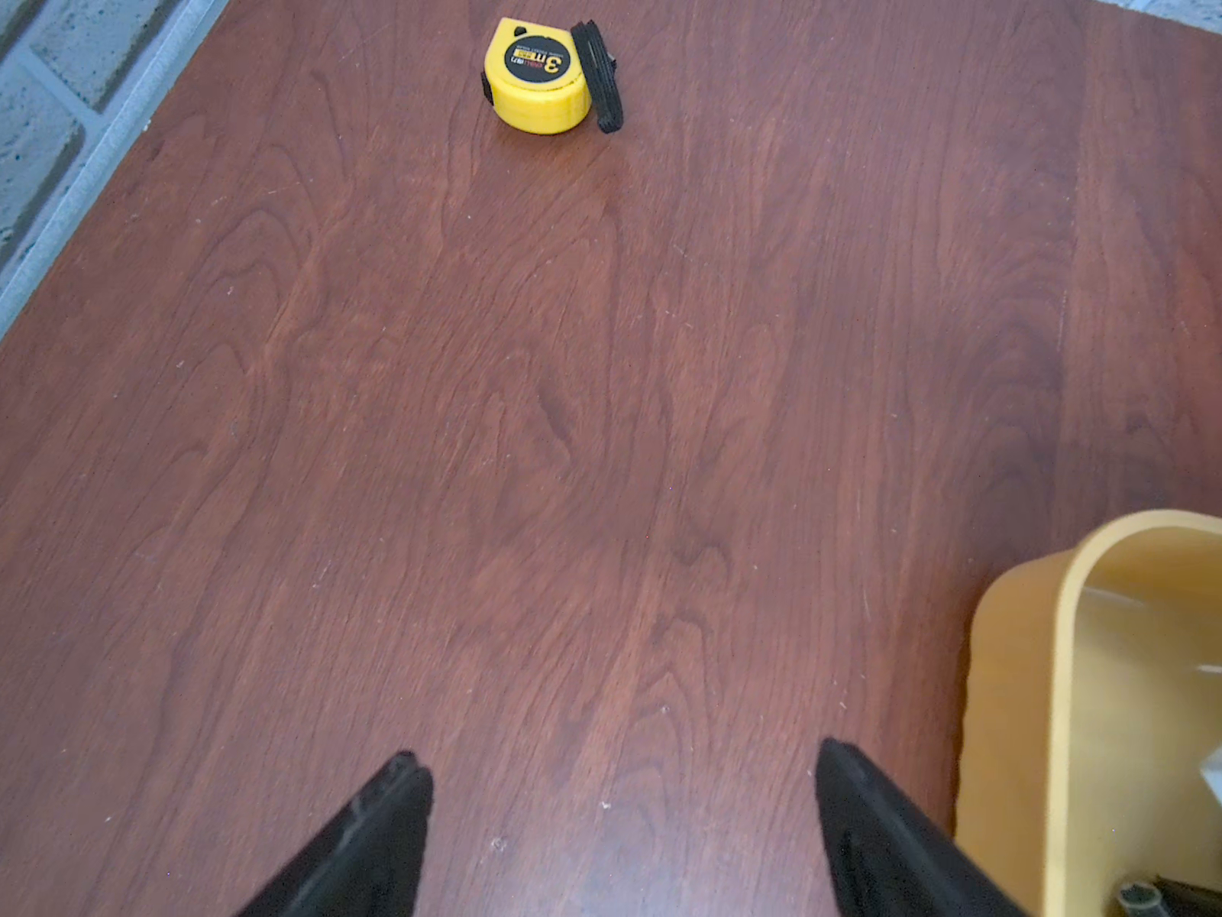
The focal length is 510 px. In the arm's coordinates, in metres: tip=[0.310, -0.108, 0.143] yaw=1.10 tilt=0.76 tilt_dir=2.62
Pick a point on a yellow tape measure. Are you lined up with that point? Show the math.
Yellow tape measure: pixel (545, 68)
Going straight down, the gripper lands at: (618, 680)
Error right in the picture ~ -0.041 m
Error up in the picture ~ 0.293 m
Picture right, in the arm's axes = (cos(yaw), sin(yaw)) = (cos(1.10), sin(1.10)) = (0.454, 0.891)
Picture up, in the arm's axes = (-sin(yaw), cos(yaw)) = (-0.891, 0.454)
Move = error right * picture right + error up * picture up = -0.041 * (0.454, 0.891) + 0.293 * (-0.891, 0.454) = (-0.280, 0.096) m
New position = tip + move = (0.310, -0.108) + (-0.280, 0.096) = (0.030, -0.012) m
Length of the move = sqrt((-0.280)**2 + 0.096**2) = 0.296 m
Lined up (within 0.02 m)? 0.296 >= 0.02, so no
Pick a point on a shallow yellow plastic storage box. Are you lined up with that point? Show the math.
Shallow yellow plastic storage box: pixel (1197, 622)
Going straight down, the gripper lands at: (618, 680)
Error right in the picture ~ 0.268 m
Error up in the picture ~ 0.023 m
Picture right, in the arm's axes = (cos(yaw), sin(yaw)) = (cos(1.10), sin(1.10)) = (0.454, 0.891)
Picture up, in the arm's axes = (-sin(yaw), cos(yaw)) = (-0.891, 0.454)
Move = error right * picture right + error up * picture up = 0.268 * (0.454, 0.891) + 0.023 * (-0.891, 0.454) = (0.101, 0.249) m
New position = tip + move = (0.310, -0.108) + (0.101, 0.249) = (0.411, 0.141) m
Length of the move = sqrt(0.101**2 + 0.249**2) = 0.269 m
Lined up (within 0.02 m)? 0.269 >= 0.02, so no
